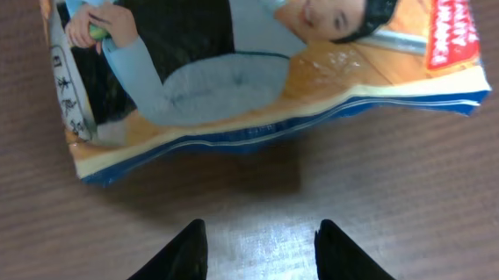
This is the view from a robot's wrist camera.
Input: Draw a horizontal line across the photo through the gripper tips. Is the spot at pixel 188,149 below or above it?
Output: Above
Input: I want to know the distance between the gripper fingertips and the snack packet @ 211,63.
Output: Roughly 60 millimeters
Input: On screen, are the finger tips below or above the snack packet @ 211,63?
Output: Below
